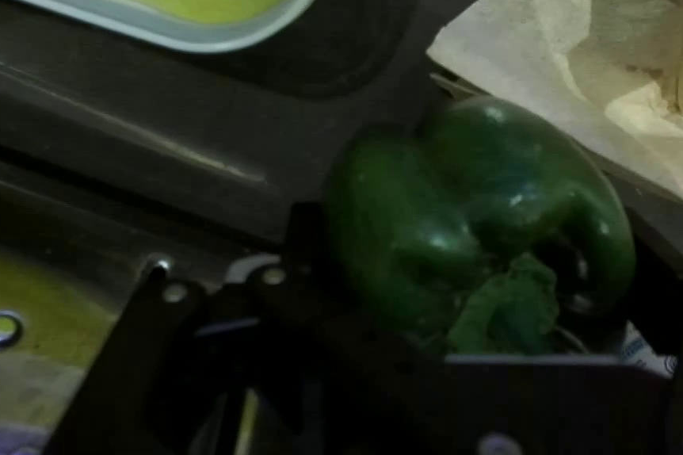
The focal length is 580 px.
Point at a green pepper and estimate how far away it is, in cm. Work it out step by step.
Location: (475, 201)
Endpoints: (345, 275), (613, 192)
Size in the image = √((613 - 345)² + (275 - 192)²) = 281 px
True size ≈ 6.3 cm
Distance = focal length · true size / size in the image = 580 · 6.3 / 281 = 13.0 cm
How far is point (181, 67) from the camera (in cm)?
21.9
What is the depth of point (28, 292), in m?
0.171
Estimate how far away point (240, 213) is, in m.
0.250
